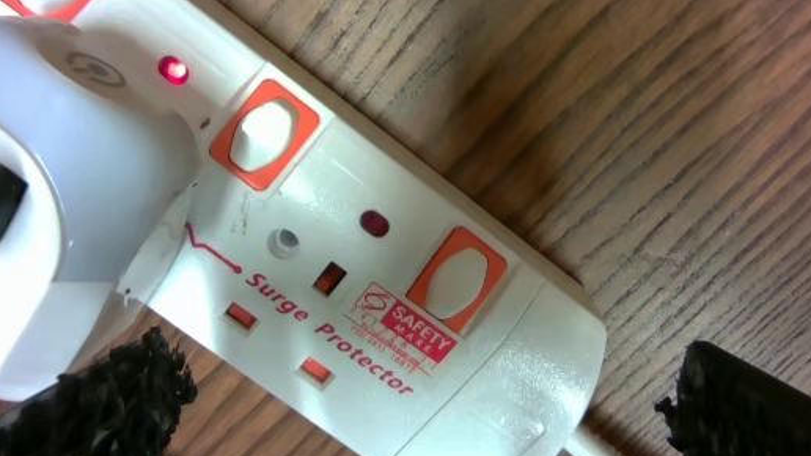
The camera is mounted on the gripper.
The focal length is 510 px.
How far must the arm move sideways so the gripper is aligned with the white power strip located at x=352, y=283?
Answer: 1.9 centimeters to the left to line up with the white power strip located at x=352, y=283.
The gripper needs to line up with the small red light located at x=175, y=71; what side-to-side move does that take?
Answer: 5.6 centimeters to the left to line up with the small red light located at x=175, y=71.
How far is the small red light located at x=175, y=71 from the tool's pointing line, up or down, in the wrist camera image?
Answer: You need 4.6 centimeters up.
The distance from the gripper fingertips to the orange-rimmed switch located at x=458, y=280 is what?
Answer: It measures 2.6 centimeters.
